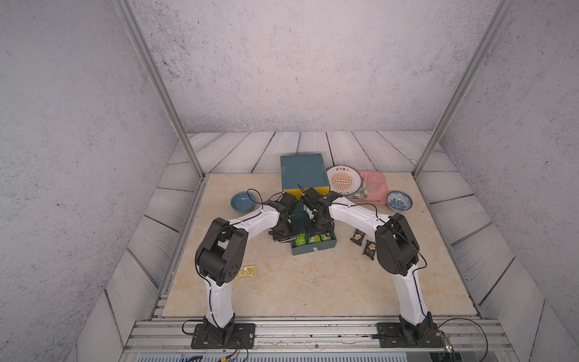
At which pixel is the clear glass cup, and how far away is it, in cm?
(375, 180), 114.5 cm
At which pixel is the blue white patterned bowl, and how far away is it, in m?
(395, 199), 1.100 m
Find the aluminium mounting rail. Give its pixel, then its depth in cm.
(273, 335), 76.1 cm
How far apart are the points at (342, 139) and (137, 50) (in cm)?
87.1
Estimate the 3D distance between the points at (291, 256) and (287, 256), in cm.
1.5
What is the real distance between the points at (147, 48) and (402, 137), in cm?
111.0
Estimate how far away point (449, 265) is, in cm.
91.2
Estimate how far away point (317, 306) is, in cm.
81.3
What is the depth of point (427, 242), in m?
0.99
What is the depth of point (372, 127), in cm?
106.6
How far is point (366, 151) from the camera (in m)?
1.17
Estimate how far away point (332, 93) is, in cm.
94.4
